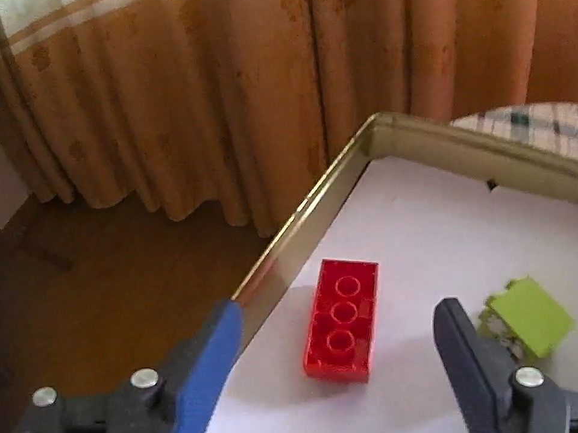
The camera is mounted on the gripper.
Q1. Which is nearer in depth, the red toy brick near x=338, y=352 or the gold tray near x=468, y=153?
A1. It's the red toy brick.

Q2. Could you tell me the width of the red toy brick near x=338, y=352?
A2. Around 3.1 cm across.

